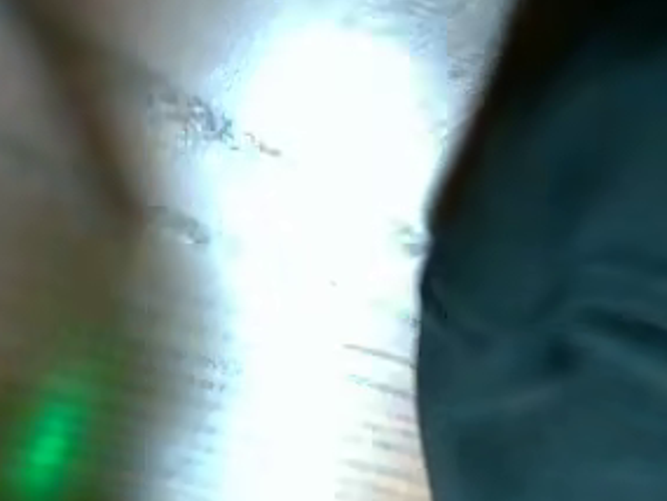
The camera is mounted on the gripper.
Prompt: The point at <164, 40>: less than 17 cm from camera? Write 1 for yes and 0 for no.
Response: 1

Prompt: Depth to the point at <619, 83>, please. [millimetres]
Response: Estimated at 82 mm.

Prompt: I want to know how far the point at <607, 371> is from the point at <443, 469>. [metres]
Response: Approximately 0.038 m.

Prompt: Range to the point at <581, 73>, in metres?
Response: Close to 0.083 m.

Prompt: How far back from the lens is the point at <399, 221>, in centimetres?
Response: I'd say 10.1 cm.

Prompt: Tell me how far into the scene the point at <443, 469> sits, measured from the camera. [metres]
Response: The camera is 0.135 m from the point at <443, 469>.

